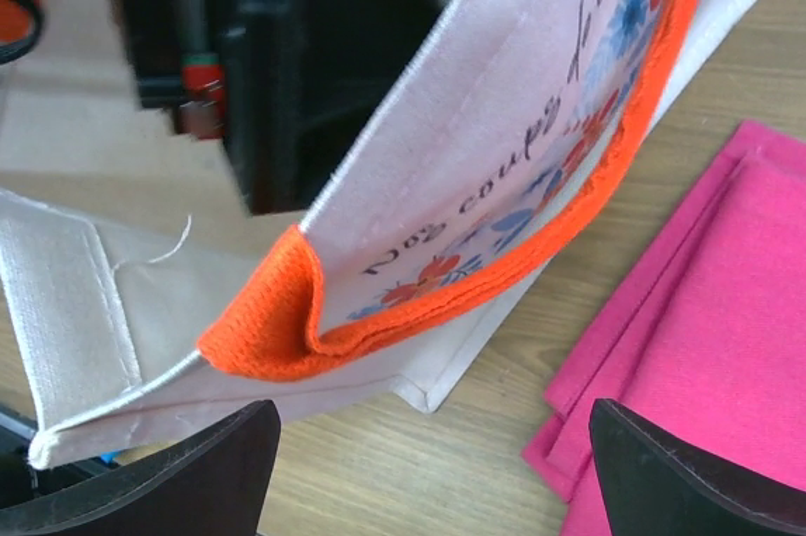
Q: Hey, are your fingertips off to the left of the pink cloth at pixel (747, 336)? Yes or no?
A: yes
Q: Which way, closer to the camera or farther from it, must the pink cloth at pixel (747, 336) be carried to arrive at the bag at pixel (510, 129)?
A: closer
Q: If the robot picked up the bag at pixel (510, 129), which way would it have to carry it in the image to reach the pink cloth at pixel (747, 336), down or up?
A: down
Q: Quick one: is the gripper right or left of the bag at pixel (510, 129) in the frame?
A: left
